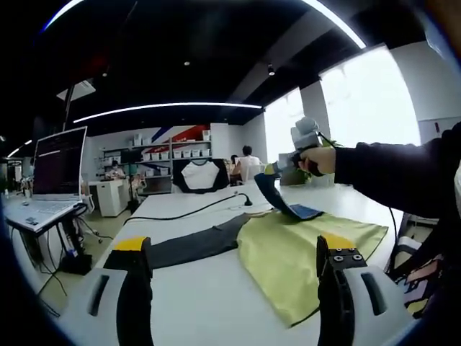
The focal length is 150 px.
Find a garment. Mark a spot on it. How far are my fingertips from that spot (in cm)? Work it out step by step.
Where the fingertips would meet: at (232, 229), depth ≈ 12.4 cm
Garment: at (199, 176), depth ≈ 125.1 cm
Forward = object depth - fingertip depth = 125.1 - 12.4 = 112.7 cm
Right of the fingertips ≈ -30.7 cm
Down from the fingertips ≈ -0.9 cm
Straight-line distance = √(forward² + right² + down²) = √(112.7² + (-30.7)² + (-0.9)²) = 116.8 cm
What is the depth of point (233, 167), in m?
3.362
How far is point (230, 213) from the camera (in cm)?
59.0
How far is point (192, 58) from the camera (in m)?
2.182
